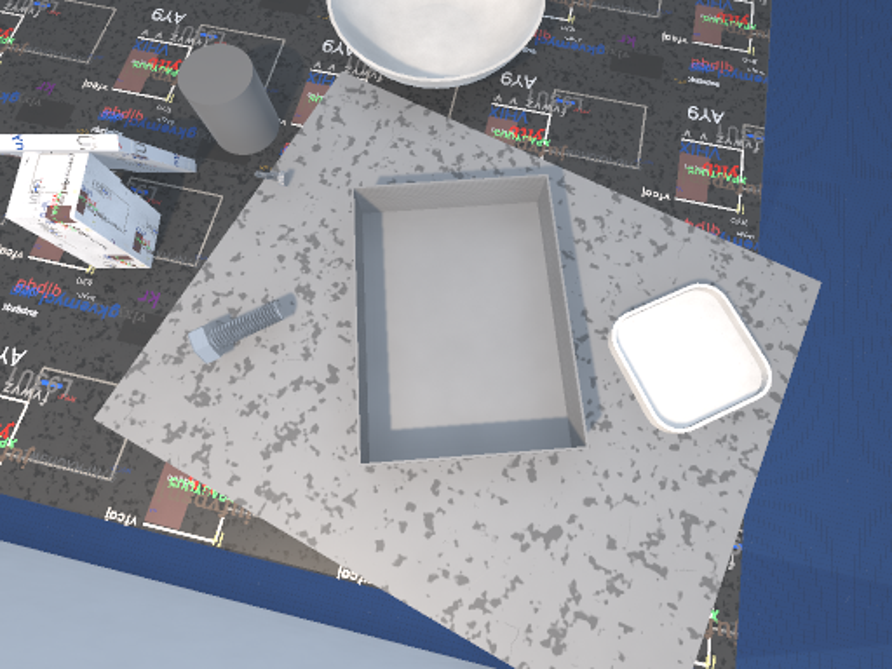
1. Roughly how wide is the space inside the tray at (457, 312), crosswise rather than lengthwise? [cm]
approx. 14 cm
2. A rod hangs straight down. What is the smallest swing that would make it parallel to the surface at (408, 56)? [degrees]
approx. 88 degrees
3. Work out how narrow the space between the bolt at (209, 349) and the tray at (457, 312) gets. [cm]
approx. 6 cm
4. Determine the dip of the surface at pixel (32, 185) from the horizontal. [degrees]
approx. 0 degrees
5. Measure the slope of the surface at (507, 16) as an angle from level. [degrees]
approx. 40 degrees
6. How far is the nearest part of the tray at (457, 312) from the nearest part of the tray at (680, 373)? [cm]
approx. 4 cm
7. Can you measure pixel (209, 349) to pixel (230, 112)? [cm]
approx. 18 cm
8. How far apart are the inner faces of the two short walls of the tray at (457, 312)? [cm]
approx. 20 cm
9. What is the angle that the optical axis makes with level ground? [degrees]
approx. 75 degrees
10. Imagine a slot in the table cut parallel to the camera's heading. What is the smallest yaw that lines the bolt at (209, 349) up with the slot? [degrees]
approx. 63 degrees
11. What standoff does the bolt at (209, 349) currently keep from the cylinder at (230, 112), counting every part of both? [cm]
approx. 14 cm
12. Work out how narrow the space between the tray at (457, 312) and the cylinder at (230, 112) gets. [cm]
approx. 10 cm
